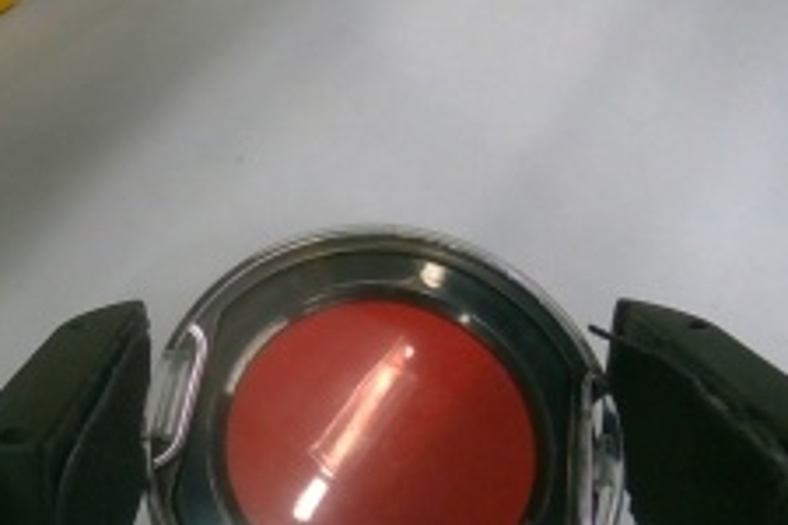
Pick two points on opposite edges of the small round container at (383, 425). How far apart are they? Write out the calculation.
True size ≈ 5.1 cm
Opposite edges: (157, 474), (619, 451)
Size in the image = √((619 − 157)² + (474 − 451)²) = 463 px
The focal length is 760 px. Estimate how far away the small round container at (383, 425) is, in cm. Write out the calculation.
Depth = focal length × true size ÷ size in the image = 760 × 5.1 ÷ 463 = 8.4 cm
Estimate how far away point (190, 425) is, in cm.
8.3
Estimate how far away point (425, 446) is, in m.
0.084
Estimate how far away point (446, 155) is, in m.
0.181
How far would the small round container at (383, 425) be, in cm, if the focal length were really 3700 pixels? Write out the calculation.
Depth = focal length × true size ÷ size in the image = 3700 × 5.1 ÷ 463 = 40.8 cm
